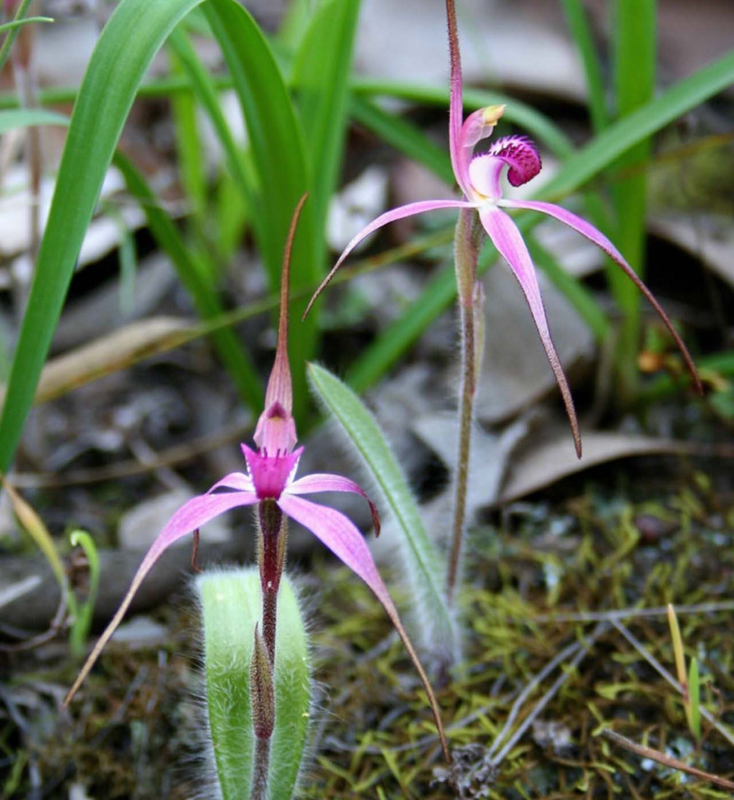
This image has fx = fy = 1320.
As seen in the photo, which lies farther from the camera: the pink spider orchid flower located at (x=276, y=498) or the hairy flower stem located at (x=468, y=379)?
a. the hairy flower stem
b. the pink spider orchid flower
a. the hairy flower stem
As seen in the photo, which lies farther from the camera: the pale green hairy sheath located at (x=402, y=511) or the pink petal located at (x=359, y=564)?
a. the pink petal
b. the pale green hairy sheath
b. the pale green hairy sheath
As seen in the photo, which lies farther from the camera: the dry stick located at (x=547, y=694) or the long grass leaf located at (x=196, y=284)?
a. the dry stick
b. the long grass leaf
b. the long grass leaf
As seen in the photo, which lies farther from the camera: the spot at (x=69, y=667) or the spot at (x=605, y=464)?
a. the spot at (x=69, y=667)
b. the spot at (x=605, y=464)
b. the spot at (x=605, y=464)
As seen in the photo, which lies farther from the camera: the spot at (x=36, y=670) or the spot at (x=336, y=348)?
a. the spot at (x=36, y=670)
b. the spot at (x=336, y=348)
b. the spot at (x=336, y=348)
